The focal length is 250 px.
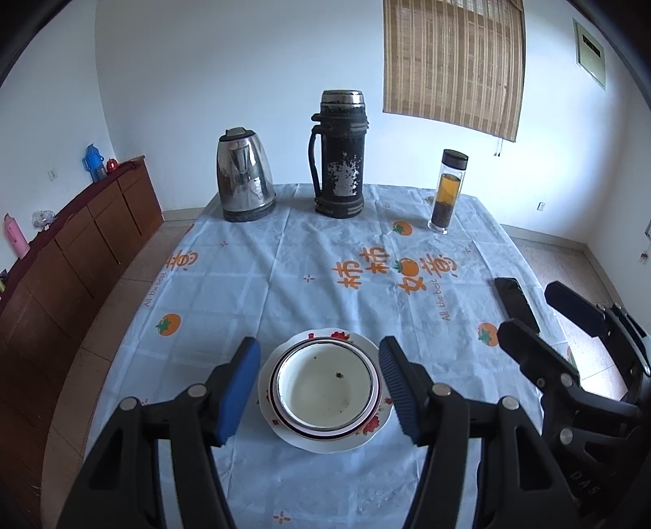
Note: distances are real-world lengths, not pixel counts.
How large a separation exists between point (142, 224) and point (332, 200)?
2.196m

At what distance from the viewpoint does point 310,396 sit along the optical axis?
0.308 meters

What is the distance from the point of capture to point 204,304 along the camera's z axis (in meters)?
0.450

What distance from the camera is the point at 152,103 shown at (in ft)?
4.552

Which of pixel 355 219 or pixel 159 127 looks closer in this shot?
pixel 355 219

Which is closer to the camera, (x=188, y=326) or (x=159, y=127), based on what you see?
(x=188, y=326)

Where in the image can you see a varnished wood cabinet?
(81, 252)

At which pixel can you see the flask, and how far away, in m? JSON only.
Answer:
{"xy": [339, 153], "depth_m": 0.524}

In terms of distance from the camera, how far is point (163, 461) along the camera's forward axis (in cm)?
23.6

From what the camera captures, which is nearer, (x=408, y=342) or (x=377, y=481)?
(x=377, y=481)

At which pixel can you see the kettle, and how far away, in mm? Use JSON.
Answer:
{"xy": [245, 174], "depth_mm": 581}

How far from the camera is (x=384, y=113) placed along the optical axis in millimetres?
1472

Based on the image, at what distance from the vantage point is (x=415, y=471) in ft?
0.781

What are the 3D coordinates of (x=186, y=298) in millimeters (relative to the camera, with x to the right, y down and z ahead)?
(-271, 43, 461)

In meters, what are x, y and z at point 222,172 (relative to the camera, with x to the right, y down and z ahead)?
(-0.250, -0.275, 0.571)

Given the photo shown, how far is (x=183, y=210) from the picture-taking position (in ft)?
7.182

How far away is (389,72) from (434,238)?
4.957ft

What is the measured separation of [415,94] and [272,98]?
3.423 ft

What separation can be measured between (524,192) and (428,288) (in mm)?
2231

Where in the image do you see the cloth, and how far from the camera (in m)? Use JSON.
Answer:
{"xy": [284, 268], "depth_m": 0.516}

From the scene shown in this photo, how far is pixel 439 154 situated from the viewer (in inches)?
63.73

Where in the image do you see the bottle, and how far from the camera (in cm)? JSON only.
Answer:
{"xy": [446, 190], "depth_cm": 52.5}
